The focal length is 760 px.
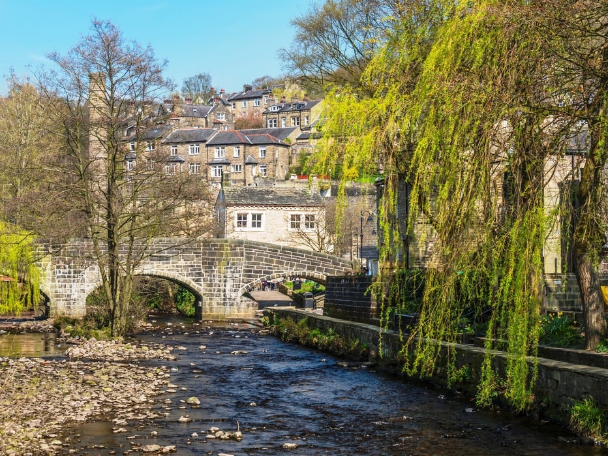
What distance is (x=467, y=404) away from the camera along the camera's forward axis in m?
13.0

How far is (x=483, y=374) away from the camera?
417 inches

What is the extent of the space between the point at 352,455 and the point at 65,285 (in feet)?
79.3

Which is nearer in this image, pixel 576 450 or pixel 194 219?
pixel 576 450

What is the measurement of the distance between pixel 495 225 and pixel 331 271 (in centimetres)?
2304

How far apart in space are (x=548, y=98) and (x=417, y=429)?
208 inches

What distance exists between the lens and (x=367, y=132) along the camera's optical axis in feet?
39.7

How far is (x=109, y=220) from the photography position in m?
24.7

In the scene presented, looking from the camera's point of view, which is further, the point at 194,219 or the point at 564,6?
the point at 194,219

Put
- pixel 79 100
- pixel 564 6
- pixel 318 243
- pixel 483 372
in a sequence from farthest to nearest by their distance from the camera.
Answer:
pixel 318 243
pixel 79 100
pixel 483 372
pixel 564 6

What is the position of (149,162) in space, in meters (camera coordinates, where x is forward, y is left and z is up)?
(25.30, 5.19, 2.21)

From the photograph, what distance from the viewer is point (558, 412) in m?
11.1

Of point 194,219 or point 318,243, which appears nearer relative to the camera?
point 194,219

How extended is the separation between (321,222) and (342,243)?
2.09 meters

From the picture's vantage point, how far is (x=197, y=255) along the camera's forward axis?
32504 millimetres

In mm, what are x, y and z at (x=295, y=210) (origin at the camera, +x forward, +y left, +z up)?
(46873, 506, 1093)

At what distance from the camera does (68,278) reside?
104 feet

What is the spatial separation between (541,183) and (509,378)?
9.22 feet

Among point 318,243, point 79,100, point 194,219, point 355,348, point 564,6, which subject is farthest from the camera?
point 318,243

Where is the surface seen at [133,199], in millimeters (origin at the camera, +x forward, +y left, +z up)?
(25341, 5730, 942)

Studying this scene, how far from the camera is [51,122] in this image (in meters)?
26.6

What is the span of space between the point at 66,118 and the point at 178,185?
427 centimetres

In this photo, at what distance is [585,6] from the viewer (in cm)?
886
